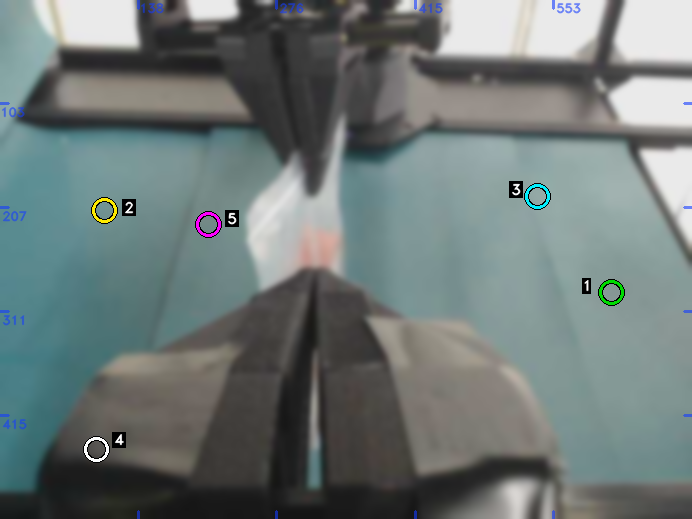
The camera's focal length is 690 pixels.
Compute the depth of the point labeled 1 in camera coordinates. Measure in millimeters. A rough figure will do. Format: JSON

{"answer_mm": 575}

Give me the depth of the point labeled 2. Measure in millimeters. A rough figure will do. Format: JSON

{"answer_mm": 666}

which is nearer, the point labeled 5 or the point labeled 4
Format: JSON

{"answer": "point labeled 4"}

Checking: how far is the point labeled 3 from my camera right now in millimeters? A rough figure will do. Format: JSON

{"answer_mm": 680}

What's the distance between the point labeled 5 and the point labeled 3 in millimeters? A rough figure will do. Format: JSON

{"answer_mm": 322}

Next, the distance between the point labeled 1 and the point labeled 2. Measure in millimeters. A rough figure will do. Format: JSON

{"answer_mm": 469}

